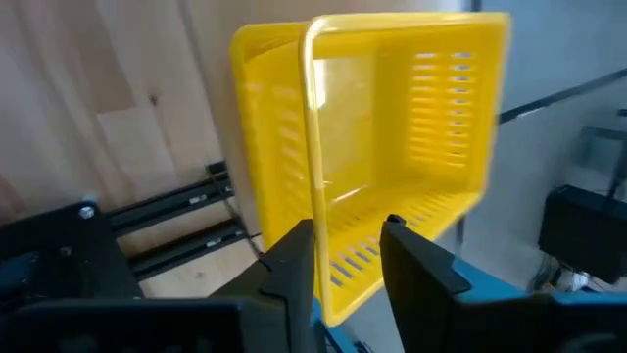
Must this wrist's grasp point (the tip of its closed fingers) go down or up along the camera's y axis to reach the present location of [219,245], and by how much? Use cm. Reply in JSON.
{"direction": "down", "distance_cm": 5.8}

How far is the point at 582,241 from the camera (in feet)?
8.620

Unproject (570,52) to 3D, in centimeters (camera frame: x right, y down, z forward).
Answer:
(181.2, -90.0, 226.0)

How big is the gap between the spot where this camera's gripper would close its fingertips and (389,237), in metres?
0.019

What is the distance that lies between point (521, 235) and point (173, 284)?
3.172 metres

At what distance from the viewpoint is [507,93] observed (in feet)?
6.730

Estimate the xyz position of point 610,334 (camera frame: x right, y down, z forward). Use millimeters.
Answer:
(33, 18, 36)

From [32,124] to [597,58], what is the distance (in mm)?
3390

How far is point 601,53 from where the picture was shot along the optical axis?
2.468m

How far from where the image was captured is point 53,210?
28.5cm

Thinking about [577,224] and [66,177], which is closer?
[66,177]

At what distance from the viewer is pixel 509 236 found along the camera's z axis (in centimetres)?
269.7

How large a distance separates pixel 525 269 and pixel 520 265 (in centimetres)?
13.9

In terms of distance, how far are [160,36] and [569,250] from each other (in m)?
3.434

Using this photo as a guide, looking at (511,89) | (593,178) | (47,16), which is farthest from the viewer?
(593,178)

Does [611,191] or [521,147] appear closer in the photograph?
[521,147]

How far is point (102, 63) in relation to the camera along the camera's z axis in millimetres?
266

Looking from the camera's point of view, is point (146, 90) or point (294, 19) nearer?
point (146, 90)

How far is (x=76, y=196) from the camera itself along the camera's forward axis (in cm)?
29.0

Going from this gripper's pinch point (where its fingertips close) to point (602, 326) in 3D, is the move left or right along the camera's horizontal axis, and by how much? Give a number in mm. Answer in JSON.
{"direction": "right", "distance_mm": 21}

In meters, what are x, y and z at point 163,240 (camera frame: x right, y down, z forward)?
(-0.164, 0.066, 0.334)

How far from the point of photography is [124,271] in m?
0.304

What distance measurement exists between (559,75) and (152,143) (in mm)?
2851

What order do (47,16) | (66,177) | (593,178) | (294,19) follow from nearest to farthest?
(47,16) → (66,177) → (294,19) → (593,178)

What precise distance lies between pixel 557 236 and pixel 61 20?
137.65 inches

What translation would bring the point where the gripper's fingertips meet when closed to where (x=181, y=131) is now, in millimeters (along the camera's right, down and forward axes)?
(-147, -65, 208)

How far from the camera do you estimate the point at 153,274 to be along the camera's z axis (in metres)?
0.329
